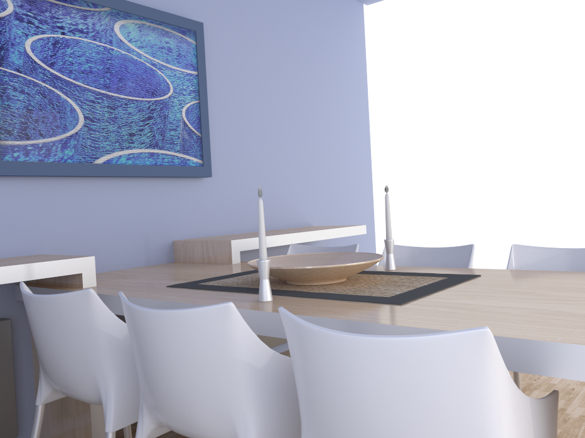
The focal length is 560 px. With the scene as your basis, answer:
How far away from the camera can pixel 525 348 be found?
1.08m

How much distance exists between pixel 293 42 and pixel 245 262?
1894mm

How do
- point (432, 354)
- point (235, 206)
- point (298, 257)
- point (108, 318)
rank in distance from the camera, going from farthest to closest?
point (235, 206) > point (298, 257) > point (108, 318) > point (432, 354)

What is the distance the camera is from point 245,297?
176 centimetres

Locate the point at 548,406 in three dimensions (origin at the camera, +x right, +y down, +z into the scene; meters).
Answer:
(0.51, 0.37, 1.10)

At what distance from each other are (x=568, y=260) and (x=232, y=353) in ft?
5.10

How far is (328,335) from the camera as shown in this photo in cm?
100

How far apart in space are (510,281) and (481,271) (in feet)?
0.85

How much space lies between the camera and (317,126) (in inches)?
166

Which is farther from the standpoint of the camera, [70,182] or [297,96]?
[297,96]

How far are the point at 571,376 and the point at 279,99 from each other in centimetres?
311

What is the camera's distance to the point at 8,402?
2.33m

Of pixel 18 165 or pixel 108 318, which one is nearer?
pixel 108 318

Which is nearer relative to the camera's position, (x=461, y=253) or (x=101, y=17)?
(x=461, y=253)

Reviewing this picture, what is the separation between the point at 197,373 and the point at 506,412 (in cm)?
69

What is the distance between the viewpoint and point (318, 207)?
4.19 m

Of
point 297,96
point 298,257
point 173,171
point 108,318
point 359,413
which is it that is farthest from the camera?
point 297,96

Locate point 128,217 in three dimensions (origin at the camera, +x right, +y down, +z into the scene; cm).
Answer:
(-85, -1, 290)

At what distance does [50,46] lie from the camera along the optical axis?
8.27 ft

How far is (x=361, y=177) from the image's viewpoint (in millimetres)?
4659

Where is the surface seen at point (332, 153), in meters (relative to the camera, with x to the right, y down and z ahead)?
(0.31, -0.51, 4.35)

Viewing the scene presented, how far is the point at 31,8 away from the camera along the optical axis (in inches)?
96.7

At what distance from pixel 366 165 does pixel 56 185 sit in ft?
9.05
